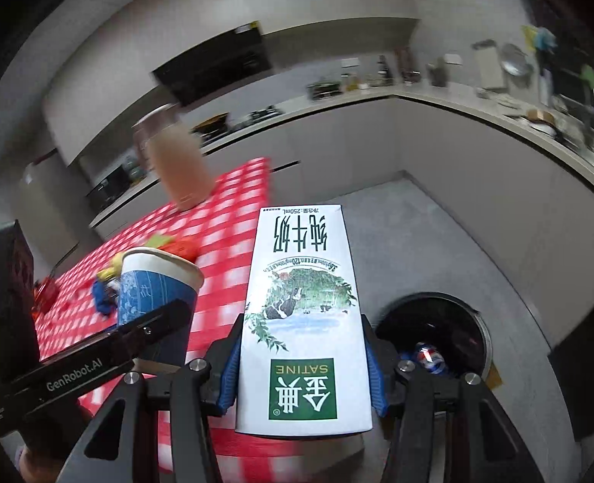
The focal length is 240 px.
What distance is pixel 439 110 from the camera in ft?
3.345

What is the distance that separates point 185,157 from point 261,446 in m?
0.535

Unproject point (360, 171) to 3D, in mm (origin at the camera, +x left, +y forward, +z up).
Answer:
(-526, 1853, 589)

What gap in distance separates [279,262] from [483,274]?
139.6cm

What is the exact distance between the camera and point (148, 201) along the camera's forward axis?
1.709m

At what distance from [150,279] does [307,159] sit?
1.749m

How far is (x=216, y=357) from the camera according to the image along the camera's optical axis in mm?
81

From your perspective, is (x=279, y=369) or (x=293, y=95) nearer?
(x=279, y=369)

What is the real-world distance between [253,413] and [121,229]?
2.407 metres

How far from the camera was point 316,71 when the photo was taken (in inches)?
68.15

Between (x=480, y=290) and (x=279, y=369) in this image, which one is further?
(x=480, y=290)

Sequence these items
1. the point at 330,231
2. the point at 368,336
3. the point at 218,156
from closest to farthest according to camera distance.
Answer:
the point at 368,336 → the point at 330,231 → the point at 218,156

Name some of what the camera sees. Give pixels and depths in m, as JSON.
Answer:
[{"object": "cup", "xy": [153, 286], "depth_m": 0.127}, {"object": "black round trash bin", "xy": [436, 336], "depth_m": 0.425}]

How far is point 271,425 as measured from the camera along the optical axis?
0.225 ft

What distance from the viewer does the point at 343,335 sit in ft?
0.307

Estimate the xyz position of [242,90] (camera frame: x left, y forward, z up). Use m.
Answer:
(0.493, 1.766, 1.368)

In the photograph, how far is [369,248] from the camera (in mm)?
1454

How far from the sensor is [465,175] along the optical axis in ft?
3.485
